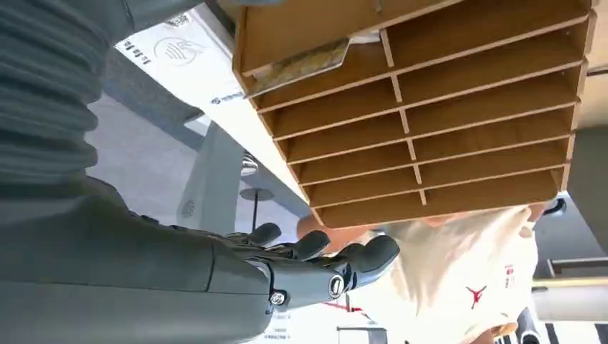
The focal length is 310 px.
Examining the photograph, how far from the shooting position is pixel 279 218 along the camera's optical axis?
134.22 inches

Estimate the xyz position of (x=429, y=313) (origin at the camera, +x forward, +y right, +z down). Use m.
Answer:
(0.713, 0.288, 0.323)

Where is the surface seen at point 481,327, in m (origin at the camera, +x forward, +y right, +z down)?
(0.775, 0.446, 0.387)

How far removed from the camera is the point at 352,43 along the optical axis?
21.3cm

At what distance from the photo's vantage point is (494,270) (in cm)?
72.0

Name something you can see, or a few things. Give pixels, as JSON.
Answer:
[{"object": "rack", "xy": [430, 122]}]

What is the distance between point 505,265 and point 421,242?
219 mm

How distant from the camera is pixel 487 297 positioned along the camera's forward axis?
752 millimetres

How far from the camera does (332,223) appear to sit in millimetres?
298

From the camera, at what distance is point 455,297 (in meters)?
0.711

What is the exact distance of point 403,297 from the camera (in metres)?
0.711

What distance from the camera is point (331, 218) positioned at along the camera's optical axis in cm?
30.1
